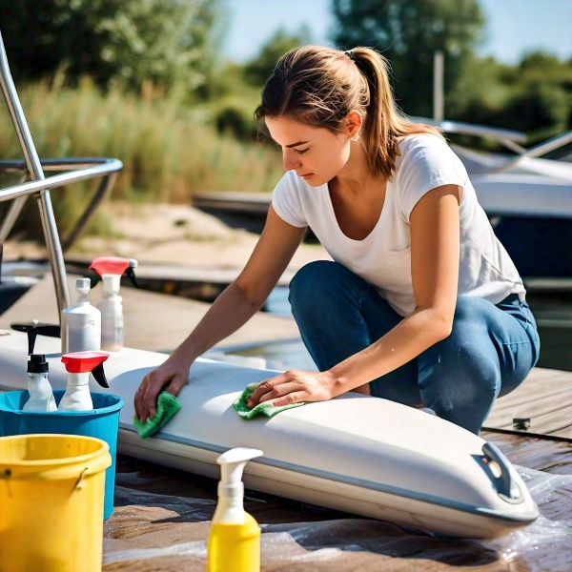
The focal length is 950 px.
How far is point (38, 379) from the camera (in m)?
2.111
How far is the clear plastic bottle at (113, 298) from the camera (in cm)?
294.5
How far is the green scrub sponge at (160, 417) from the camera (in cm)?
237.5
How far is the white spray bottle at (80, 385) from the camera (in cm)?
211.1
